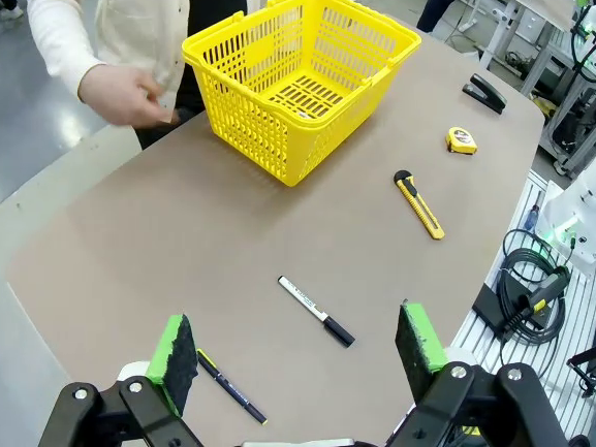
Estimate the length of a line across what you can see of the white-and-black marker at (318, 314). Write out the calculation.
Real span ~ 13.6 cm
Edges: (278, 278), (351, 343)
Apparent span = sqrt((351 - 278)**2 + (343 - 278)**2) = 98 px
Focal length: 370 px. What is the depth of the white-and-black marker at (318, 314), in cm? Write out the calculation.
Depth = focal length * real span / apparent span = 370 * 13.6 / 98 = 51.3 cm
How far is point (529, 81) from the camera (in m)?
1.925
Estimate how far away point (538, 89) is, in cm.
234.7
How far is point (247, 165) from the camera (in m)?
0.633
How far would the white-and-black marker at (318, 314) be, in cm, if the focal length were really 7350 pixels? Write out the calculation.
Depth = focal length * real span / apparent span = 7350 * 13.6 / 98 = 1020.0 cm
